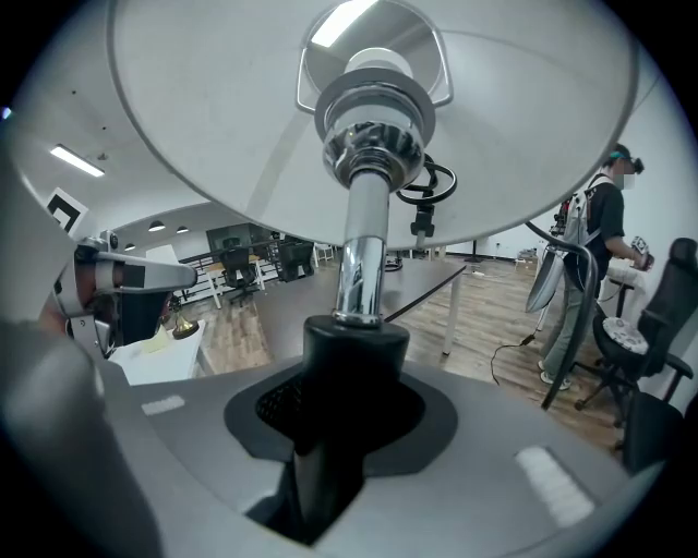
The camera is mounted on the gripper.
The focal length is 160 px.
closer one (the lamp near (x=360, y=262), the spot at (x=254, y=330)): The lamp near (x=360, y=262).
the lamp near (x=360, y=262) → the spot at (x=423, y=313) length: 6.4 feet.
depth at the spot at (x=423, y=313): 5.8 feet.
